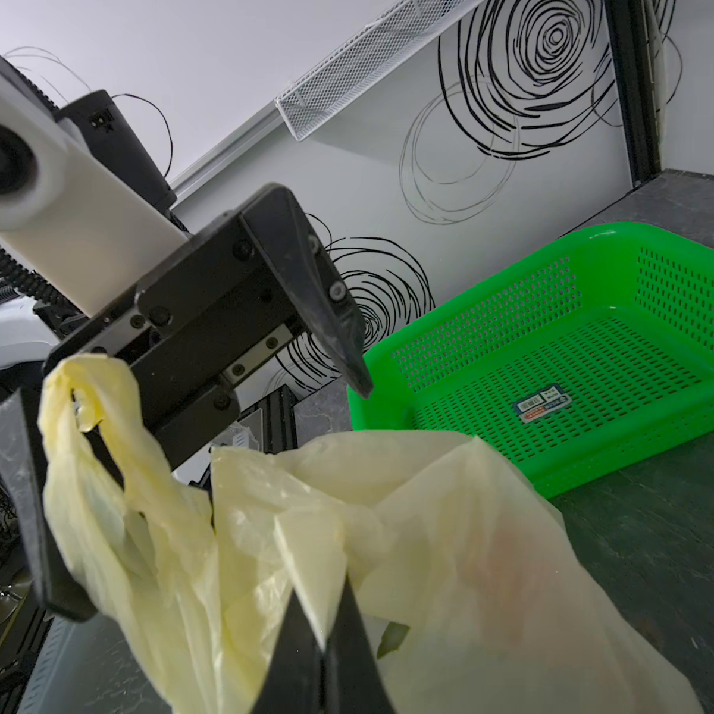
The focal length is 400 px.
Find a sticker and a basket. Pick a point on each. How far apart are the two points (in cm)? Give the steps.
Sticker: at (548, 400), depth: about 45.7 cm
Basket: at (623, 340), depth: about 45.7 cm
Difference across the image: about 10.8 cm
Depth difference = 45.7 - 45.7 = 0.0 cm
Total distance = sqrt(difference across the image^2 + depth difference^2) = sqrt(10.8^2 + 0.0^2) = 10.8 cm
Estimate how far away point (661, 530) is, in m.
0.326
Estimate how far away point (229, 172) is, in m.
0.615
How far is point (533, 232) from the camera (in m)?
0.718
